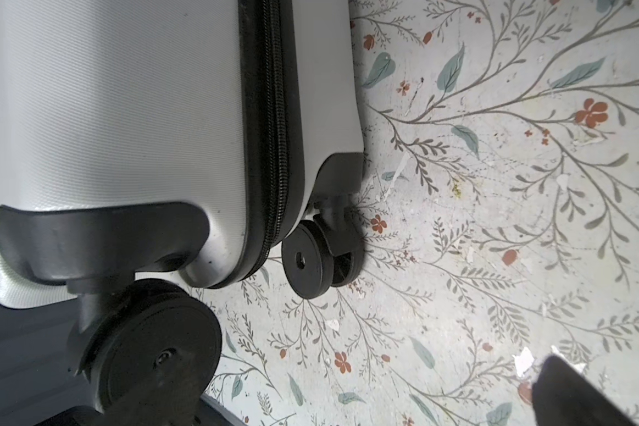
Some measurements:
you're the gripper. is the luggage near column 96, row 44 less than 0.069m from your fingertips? No
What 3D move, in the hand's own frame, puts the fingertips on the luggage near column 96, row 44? Left: 0.112m; up: 0.060m; forward: 0.101m
